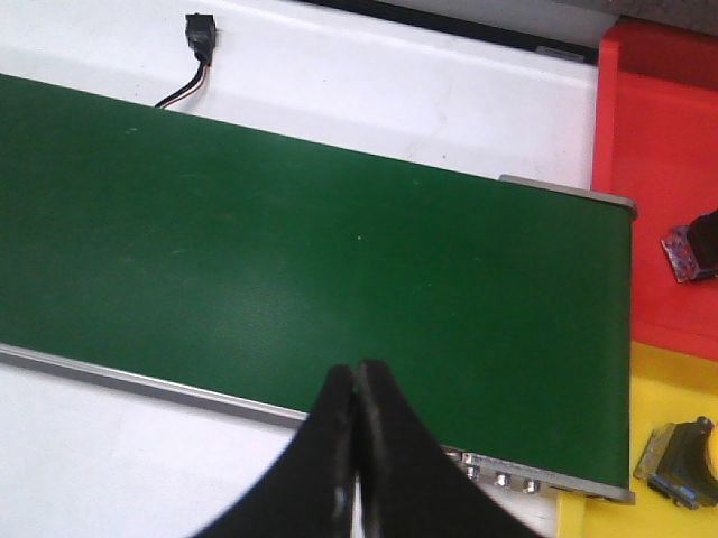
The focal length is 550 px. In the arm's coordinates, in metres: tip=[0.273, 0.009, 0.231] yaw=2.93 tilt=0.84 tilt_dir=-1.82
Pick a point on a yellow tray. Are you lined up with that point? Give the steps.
Yellow tray: at (674, 386)
Spot straight below the gripper: (355, 482)
Error right in the image: about 0.195 m
Error up in the image: about 0.059 m
Image right, in the arm's axes = (cos(yaw), sin(yaw)) = (cos(2.93), sin(2.93)) = (-0.978, 0.210)
Image up, in the arm's axes = (-sin(yaw), cos(yaw)) = (-0.210, -0.978)
Move = error right * image right + error up * image up = 0.195 * (-0.978, 0.210) + 0.059 * (-0.210, -0.978) = (-0.203, -0.017) m
Target = tip + move = (0.273, 0.009) + (-0.203, -0.017) = (0.070, -0.008) m
Distance to move = sqrt((-0.203)^2 + (-0.017)^2) = 0.204 m
Lined up (within 0.02 m)? 0.204 >= 0.02, so no
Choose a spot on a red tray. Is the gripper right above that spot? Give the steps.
Red tray: at (656, 122)
Spot straight below the gripper: (355, 482)
Error right in the image: about 0.231 m
Error up in the image: about 0.256 m
Image right, in the arm's axes = (cos(yaw), sin(yaw)) = (cos(2.93), sin(2.93)) = (-0.978, 0.210)
Image up, in the arm's axes = (-sin(yaw), cos(yaw)) = (-0.210, -0.978)
Move = error right * image right + error up * image up = 0.231 * (-0.978, 0.210) + 0.256 * (-0.210, -0.978) = (-0.280, -0.202) m
Target = tip + move = (0.273, 0.009) + (-0.280, -0.202) = (-0.007, -0.193) m
Distance to move = sqrt((-0.280)^2 + (-0.202)^2) = 0.345 m
Lined up (within 0.02 m)? 0.345 >= 0.02, so no
